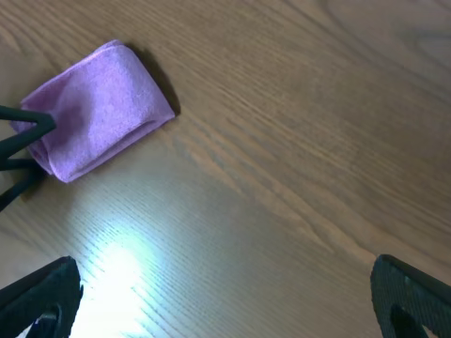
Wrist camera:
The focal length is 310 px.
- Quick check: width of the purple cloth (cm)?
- 10.3 cm
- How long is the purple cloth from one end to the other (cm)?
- 15.2 cm
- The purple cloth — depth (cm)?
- 31.7 cm
